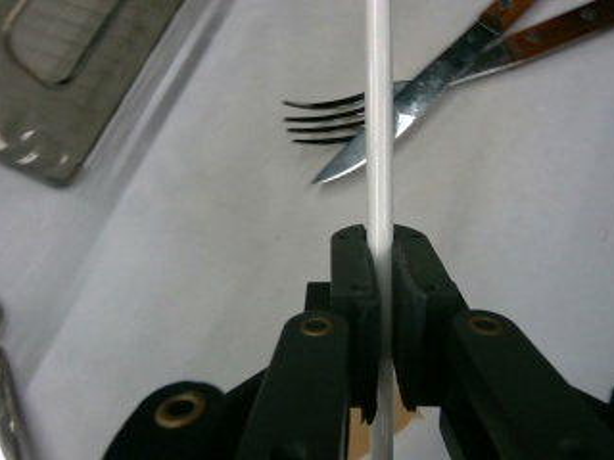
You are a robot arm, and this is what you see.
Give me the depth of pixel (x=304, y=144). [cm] Its depth is about 19 cm.
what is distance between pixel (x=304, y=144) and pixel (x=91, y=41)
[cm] About 10 cm.
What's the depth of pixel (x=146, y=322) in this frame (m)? Pixel (x=146, y=322) sits about 0.18 m away.
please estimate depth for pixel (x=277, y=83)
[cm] Around 20 cm.
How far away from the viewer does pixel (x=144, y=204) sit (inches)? I'd say 8 in.
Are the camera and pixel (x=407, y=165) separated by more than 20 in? No.
